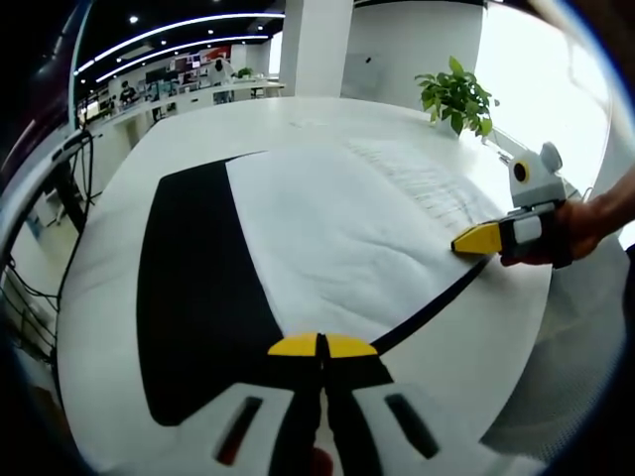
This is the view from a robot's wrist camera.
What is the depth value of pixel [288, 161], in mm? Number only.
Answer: 286
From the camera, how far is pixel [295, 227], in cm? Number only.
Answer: 18.8
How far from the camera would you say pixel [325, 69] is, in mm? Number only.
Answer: 2162
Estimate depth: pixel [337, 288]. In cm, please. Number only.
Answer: 14.7
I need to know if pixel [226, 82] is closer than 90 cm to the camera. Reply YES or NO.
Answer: NO
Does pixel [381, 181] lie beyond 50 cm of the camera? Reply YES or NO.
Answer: NO
